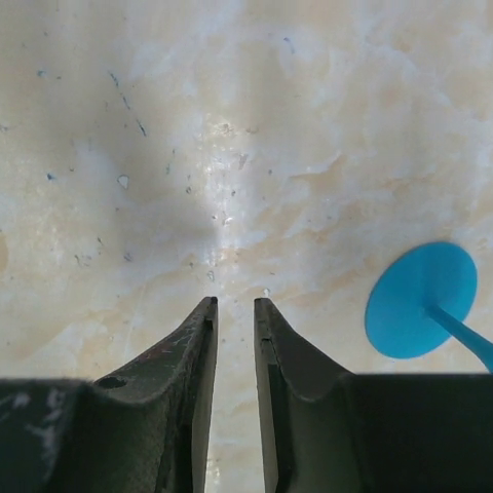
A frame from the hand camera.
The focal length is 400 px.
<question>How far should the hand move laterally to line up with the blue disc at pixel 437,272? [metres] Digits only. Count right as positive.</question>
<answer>0.109</answer>
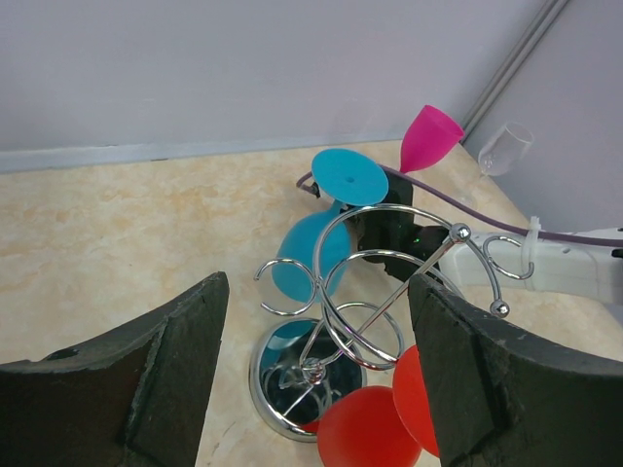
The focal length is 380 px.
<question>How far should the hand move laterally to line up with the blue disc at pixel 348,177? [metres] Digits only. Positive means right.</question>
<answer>0.028</answer>
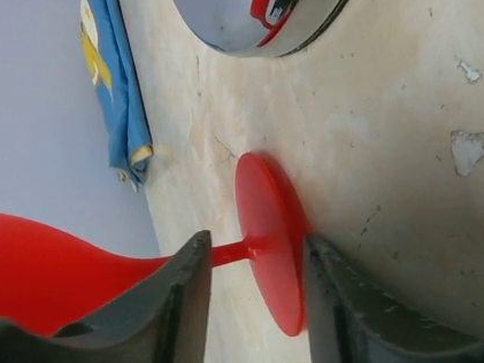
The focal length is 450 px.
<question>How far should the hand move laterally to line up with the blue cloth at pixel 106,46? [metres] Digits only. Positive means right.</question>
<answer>-0.171</answer>
